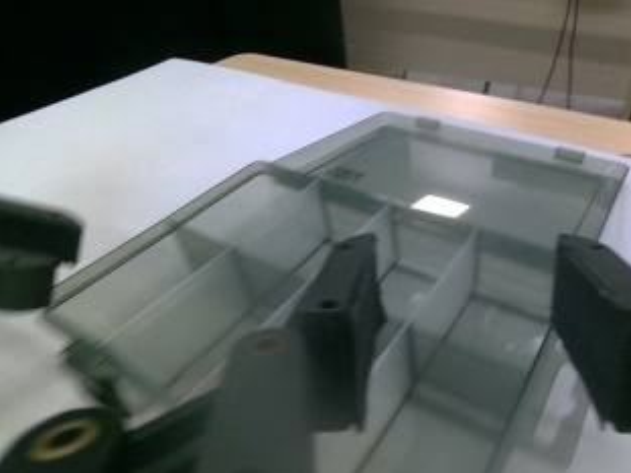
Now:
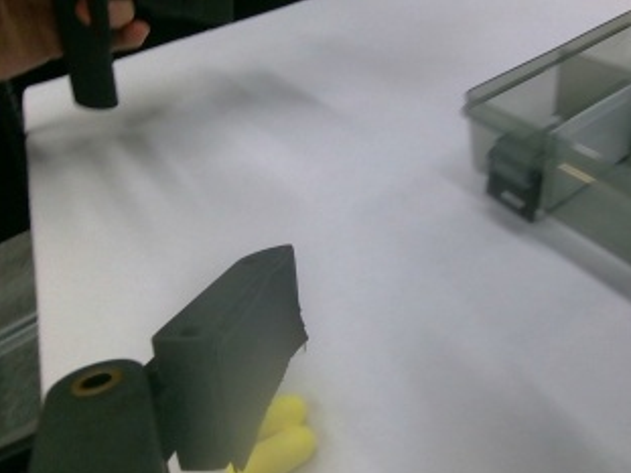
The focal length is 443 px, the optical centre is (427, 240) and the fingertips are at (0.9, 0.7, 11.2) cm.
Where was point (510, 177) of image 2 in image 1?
[86, 382]
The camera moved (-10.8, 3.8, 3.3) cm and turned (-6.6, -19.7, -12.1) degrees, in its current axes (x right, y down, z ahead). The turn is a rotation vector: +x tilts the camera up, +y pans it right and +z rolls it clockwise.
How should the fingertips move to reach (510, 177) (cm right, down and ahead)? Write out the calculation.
In image 1: (86, 382)
Lens distortion: small
Without the rotation = (86, 382) rotated by (6.6, 19.7, 12.1) degrees = (275, 263)
Shift in x = 275 − 510 = -235 px
Pixels from centre = 275 − 427 = -152 px
Depth = (focal length × move right − pixels from centre × move ahead) / shift = (443 × (-10.8) − (-152) × 3.3) / (-235) = (-4784.4 − (-501.6)) / (-235) = -4282.8 / (-235) = 18.2 cm
Right of the camera = (x − centre x) × depth / focal length = (510 − 427) × 18.2 / 443 = 3.4 cm
Down from the camera = (y − centre y) × depth / focal length = (177 − 240) × 18.2 / 443 = -2.6 cm
From the fingertips = (right, down, depth) − fingertips = (3.4, -2.6, 18.2) − (0.9, 0.7, 11.2) = (2.5, -3.3, 7.0) cm
Between the fingers? no
